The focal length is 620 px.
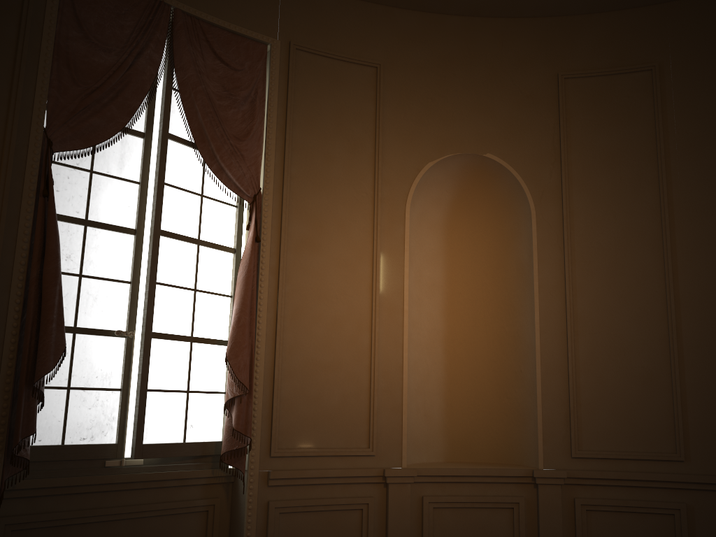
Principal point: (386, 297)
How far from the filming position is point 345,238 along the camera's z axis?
4.27 meters

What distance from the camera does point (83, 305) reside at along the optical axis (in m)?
3.50

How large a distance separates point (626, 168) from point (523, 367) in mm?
1615

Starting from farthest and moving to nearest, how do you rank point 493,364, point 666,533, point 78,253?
point 493,364
point 666,533
point 78,253

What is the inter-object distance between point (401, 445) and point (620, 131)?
2750 mm

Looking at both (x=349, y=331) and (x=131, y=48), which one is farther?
(x=349, y=331)

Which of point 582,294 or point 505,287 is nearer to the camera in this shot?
point 582,294

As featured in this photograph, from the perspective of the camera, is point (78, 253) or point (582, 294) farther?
point (582, 294)

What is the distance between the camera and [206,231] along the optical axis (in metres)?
4.00

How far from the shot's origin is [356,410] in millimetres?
4103

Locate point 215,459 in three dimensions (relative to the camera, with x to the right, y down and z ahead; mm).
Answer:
(-1078, 1017, 3896)

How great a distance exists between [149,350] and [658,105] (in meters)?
3.82

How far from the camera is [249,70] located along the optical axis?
413 centimetres

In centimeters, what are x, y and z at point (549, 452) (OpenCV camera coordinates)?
(110, 105, 421)

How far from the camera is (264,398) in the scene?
3873mm

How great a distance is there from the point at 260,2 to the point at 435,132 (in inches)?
59.2

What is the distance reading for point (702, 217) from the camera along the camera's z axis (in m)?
4.24

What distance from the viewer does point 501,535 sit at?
412 centimetres

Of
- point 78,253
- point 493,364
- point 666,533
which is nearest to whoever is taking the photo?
point 78,253

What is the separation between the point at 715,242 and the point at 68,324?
13.4 ft

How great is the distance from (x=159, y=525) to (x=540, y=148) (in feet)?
11.8

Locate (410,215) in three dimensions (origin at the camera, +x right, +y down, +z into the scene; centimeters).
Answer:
(17, -61, 461)

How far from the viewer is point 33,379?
301cm
